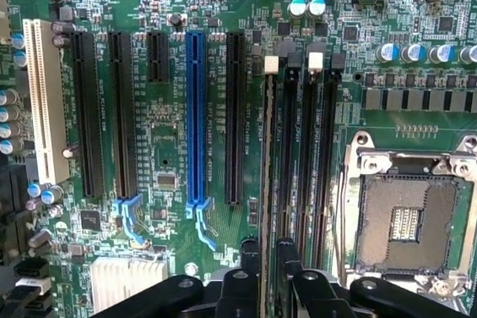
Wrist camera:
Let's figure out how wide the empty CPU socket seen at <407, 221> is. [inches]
1.8 inches.
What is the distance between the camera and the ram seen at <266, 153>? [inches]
7.1 inches.
